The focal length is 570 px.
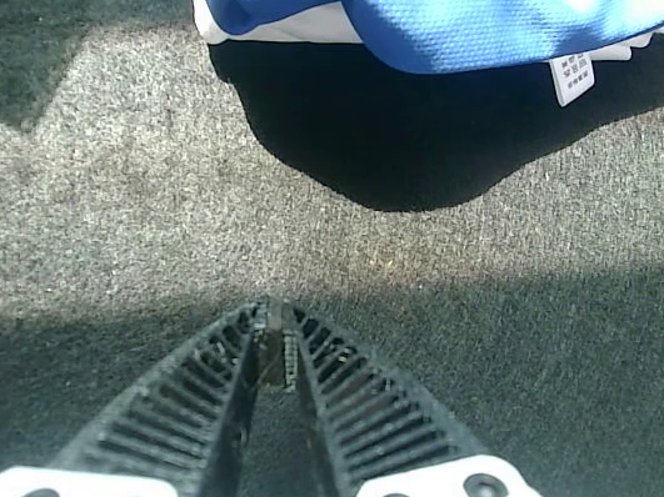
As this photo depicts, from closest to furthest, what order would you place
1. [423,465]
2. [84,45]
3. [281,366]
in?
[423,465] < [281,366] < [84,45]

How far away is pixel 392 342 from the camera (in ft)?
0.551

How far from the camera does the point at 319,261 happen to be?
0.167m

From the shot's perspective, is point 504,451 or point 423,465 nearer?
point 423,465

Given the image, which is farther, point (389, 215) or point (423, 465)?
point (389, 215)

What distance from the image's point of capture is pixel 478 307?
0.581 feet

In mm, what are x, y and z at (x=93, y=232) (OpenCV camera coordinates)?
(-65, -4, 153)

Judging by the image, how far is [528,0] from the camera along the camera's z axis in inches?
5.93

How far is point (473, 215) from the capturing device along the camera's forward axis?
18.4 centimetres

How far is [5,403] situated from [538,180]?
0.170 metres

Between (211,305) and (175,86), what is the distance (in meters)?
0.067

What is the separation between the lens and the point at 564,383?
0.179m

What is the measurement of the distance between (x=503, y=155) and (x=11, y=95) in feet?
0.498

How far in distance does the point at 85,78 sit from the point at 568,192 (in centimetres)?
15.7

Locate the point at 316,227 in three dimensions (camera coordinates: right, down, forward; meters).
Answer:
(-0.004, -0.006, 0.170)

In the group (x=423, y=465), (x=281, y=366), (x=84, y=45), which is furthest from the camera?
(x=84, y=45)

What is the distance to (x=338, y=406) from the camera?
100mm

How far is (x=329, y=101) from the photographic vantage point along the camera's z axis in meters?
0.179

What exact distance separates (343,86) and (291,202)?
43 mm

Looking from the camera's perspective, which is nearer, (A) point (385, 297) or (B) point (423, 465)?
(B) point (423, 465)

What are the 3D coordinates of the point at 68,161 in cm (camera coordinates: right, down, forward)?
(-7.4, -2.4, 15.5)

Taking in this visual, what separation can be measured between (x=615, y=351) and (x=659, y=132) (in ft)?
0.272

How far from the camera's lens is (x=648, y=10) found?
0.170 metres
